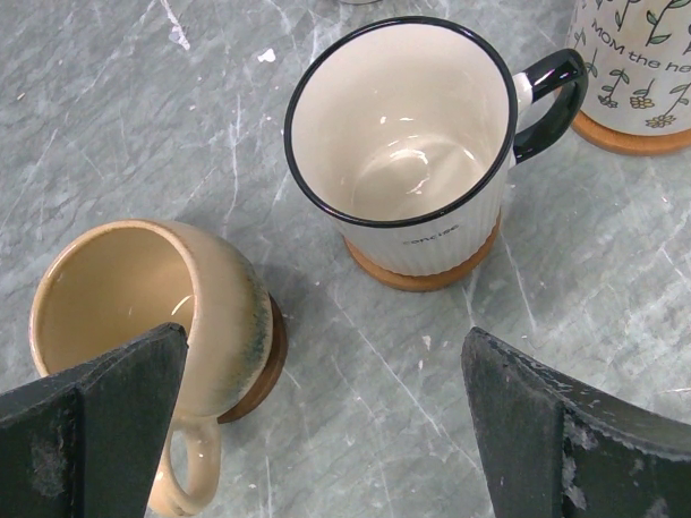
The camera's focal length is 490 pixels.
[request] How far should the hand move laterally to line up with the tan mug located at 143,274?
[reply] left 0.099 m
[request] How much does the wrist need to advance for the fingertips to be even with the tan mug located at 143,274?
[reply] about 0.081 m
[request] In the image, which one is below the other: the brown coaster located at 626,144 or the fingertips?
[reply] the fingertips
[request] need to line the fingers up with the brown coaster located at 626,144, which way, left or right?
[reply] right
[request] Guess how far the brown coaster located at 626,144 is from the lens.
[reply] about 0.255 m
